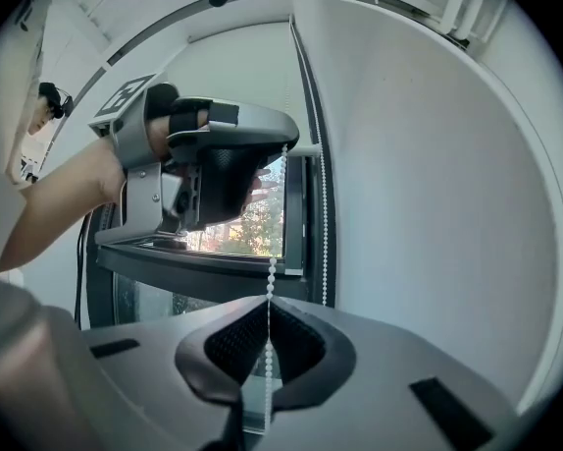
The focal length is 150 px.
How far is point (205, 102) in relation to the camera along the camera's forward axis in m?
0.08

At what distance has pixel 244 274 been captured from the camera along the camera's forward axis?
274mm

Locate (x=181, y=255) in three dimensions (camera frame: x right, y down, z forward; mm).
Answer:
(-216, 67, 280)

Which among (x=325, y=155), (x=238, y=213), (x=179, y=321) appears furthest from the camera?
(x=325, y=155)

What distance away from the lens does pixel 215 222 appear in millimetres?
133

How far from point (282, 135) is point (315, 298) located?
0.710ft

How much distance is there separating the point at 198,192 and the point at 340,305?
0.769 feet

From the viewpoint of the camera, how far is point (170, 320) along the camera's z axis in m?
0.06

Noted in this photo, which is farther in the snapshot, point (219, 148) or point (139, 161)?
point (219, 148)

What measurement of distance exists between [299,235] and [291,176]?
122 mm

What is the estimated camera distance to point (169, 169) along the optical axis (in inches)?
3.89

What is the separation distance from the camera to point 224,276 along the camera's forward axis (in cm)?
27.5

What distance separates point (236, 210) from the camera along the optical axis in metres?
0.14

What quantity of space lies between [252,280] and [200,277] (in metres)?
0.11

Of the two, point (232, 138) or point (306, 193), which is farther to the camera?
point (306, 193)

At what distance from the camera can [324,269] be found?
0.22 meters

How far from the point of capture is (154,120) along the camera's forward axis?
78 millimetres

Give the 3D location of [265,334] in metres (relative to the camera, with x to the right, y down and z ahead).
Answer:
(-0.011, 0.081, 0.095)

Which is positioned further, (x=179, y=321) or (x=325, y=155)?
(x=325, y=155)

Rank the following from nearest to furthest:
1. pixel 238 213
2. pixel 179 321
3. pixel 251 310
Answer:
pixel 179 321
pixel 251 310
pixel 238 213

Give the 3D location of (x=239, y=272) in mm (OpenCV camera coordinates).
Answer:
(-80, 91, 272)

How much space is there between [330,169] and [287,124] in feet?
0.53

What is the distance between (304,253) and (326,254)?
0.172 ft
